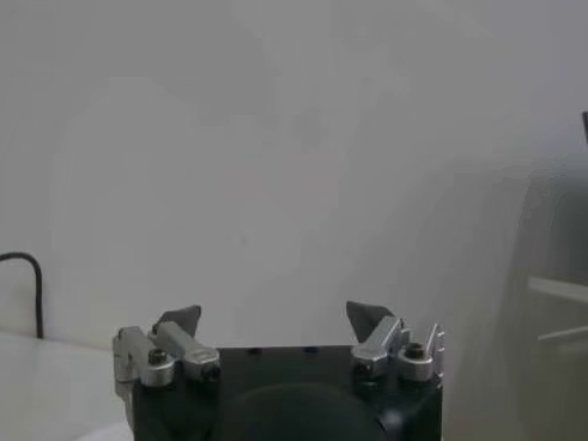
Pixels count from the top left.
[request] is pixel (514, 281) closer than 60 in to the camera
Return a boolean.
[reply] true
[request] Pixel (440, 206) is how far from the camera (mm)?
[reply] 583 mm or so.
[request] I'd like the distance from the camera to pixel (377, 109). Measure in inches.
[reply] It's roughly 21.8 in from the lens.
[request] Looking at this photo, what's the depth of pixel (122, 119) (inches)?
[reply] Roughly 18.7 in from the viewpoint.
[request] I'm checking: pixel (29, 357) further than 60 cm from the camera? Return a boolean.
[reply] false
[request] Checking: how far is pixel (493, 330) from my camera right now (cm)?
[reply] Around 60.7 cm.
